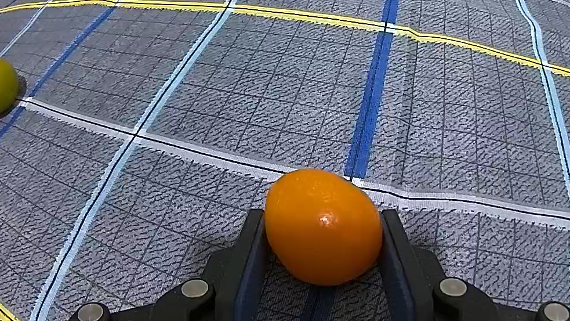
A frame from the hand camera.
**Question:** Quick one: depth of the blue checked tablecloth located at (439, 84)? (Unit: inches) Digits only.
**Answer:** 6.9

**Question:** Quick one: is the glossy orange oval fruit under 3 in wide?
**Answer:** Yes.

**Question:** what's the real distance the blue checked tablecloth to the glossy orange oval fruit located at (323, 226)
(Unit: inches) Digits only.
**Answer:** 4.4

